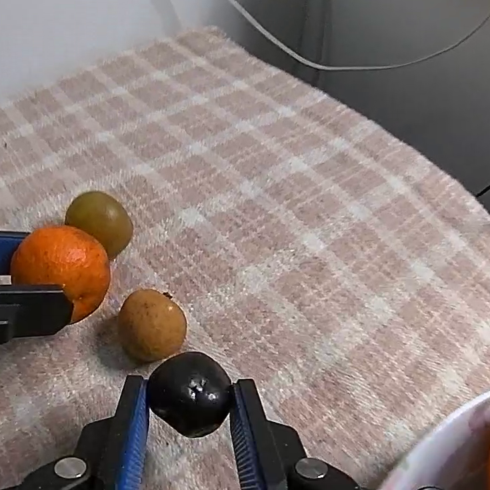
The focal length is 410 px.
Q1. Which side edge of the image is the brown fruit at (153, 325) not close to, left or right?
A1. right

Q2. Which way, left or right, is the correct direction to pan the camera to centre the white plate at (449, 425)?
A2. right

Q3. Swinging the camera left or right would put the brown fruit at (153, 325) closer to the centre of view. Which is it?
A3. left

